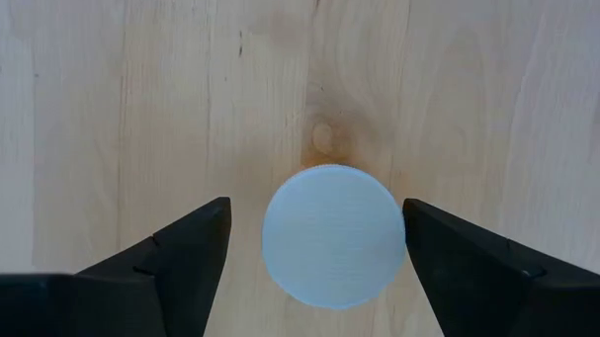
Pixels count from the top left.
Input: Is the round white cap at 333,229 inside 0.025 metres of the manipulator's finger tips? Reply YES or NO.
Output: YES
